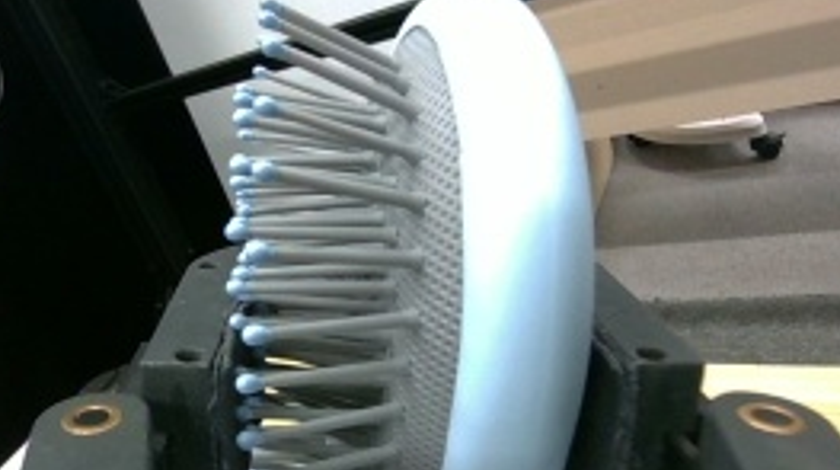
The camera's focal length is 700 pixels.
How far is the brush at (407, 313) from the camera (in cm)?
8.3
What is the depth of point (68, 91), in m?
1.360
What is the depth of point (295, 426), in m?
0.081
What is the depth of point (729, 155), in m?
1.670
